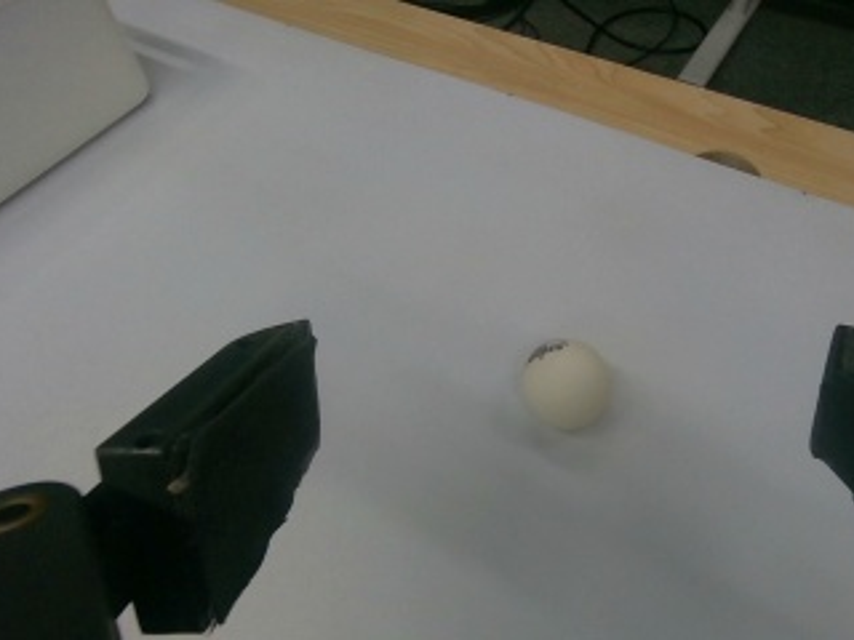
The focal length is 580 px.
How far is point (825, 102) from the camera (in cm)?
139.5
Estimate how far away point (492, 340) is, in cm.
29.9
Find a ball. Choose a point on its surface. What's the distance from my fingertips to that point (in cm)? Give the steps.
Where the fingertips would meet: at (551, 353), depth ≈ 11.2 cm
Ball: at (561, 382), depth ≈ 24.5 cm
Ahead = object depth - fingertip depth = 24.5 - 11.2 = 13.3 cm
Right of the fingertips ≈ 1.5 cm
Down from the fingertips ≈ 2.0 cm
Straight-line distance = sqrt(ahead^2 + right^2 + down^2) = sqrt(13.3^2 + 1.5^2 + 2.0^2) = 13.5 cm
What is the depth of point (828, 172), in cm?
38.7
